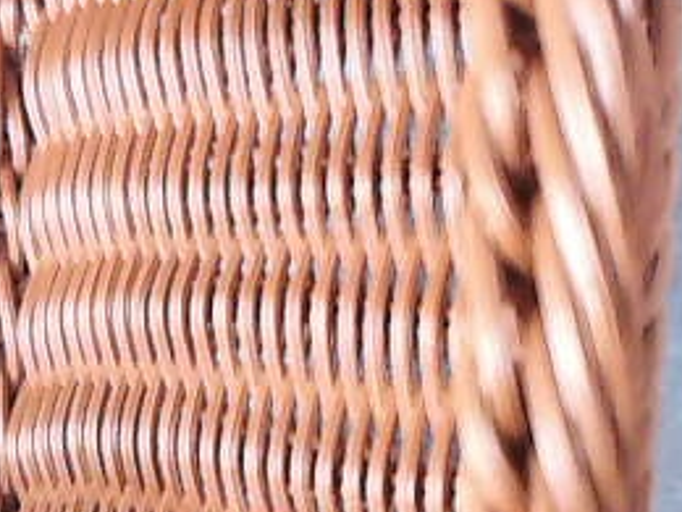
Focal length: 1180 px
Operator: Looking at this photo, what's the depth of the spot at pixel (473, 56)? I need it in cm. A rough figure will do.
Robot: 9
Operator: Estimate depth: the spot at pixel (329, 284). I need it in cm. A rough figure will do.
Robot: 18
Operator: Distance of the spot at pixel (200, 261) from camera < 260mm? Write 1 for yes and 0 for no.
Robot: 1
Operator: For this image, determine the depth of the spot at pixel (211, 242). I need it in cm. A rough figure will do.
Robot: 20
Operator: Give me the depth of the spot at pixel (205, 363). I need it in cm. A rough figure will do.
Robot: 20
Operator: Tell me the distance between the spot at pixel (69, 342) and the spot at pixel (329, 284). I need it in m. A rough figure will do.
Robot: 0.06
